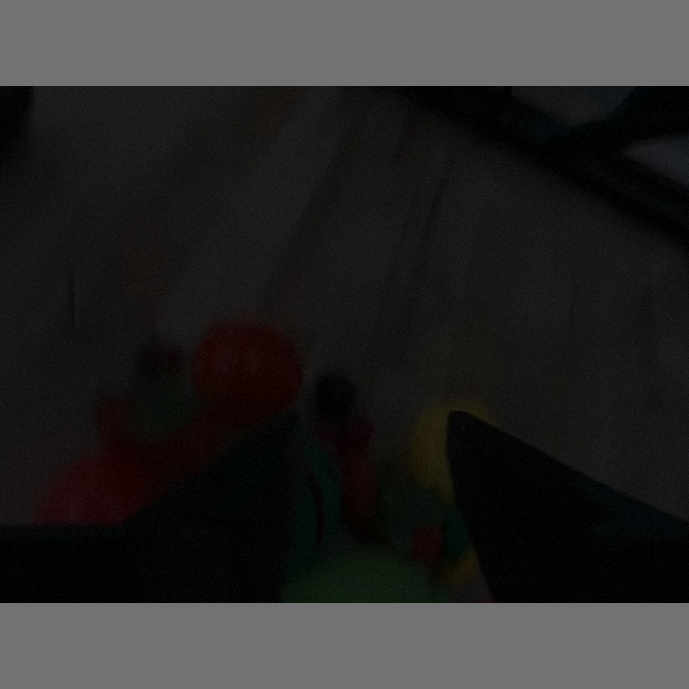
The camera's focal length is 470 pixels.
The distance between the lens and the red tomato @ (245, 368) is 207 mm.
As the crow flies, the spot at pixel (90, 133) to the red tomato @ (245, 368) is 224 mm.
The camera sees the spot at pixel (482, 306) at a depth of 351 mm.
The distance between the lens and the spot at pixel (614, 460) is 320 mm.
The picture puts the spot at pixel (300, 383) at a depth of 228 mm.
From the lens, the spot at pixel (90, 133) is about 309 mm away.
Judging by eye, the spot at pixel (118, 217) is 287 mm from the camera.
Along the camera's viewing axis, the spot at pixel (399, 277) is 338 mm out.
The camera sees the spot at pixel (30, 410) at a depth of 221 mm.
